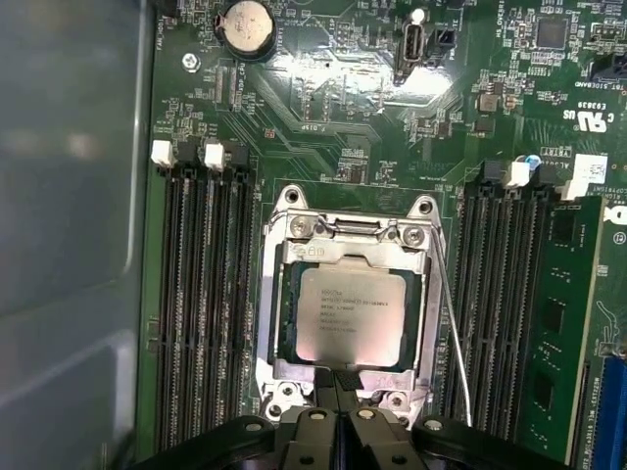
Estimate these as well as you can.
The motherboard at x=343, y=117 and pixel x=523, y=382 sit about 5.4 in from each other.
Seen from the camera, the motherboard at x=343, y=117 lies at a depth of 6.4 in.
Checking pixel x=61, y=15 against pixel x=447, y=363, the one with less depth is pixel x=61, y=15.
Looking through the camera, pixel x=541, y=279 is about 6.3 in away.
A string stretched from pixel x=434, y=344 to pixel x=196, y=210 would measure 4.6 in.
Pixel x=196, y=210 sits 6.5 in from the camera.
Measured from the camera, pixel x=523, y=382 is 6.5 in away.
